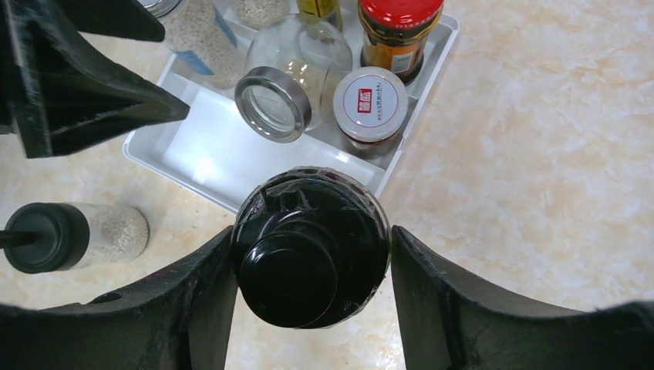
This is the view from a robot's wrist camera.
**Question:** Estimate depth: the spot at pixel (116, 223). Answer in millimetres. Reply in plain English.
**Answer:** The estimated depth of the spot at pixel (116, 223) from the camera is 344 millimetres.

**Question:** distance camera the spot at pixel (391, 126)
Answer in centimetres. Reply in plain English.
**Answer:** The spot at pixel (391, 126) lies at roughly 26.9 centimetres from the camera.

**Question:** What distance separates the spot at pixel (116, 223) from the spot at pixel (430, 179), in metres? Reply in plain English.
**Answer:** Between the spot at pixel (116, 223) and the spot at pixel (430, 179), the distance is 0.334 metres.

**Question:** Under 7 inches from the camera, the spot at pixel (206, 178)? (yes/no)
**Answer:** no

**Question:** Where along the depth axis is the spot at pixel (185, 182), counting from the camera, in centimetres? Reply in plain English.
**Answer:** The spot at pixel (185, 182) appears at a camera distance of 38.5 centimetres.

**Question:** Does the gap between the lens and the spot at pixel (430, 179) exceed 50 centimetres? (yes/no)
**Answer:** no

